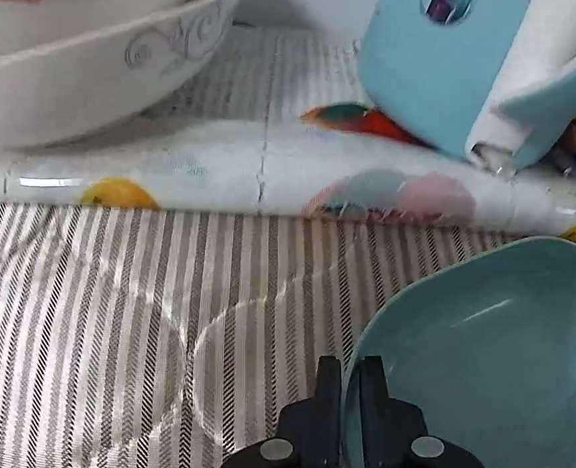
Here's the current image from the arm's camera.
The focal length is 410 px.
With the spot at pixel (246, 161) set to zero depth, the spot at pixel (296, 82) sits at 3.2 inches.
Seen from the camera, the spot at pixel (541, 119) lies at a depth of 6.3 inches.
Along the camera's viewing axis, the spot at pixel (327, 173) is 6.9 inches out.
Weighing the spot at pixel (495, 132) against the spot at pixel (116, 104) for camera distance, the nearer is the spot at pixel (116, 104).
The spot at pixel (116, 104) lies at a distance from the spot at pixel (246, 161) of about 2.5 inches.
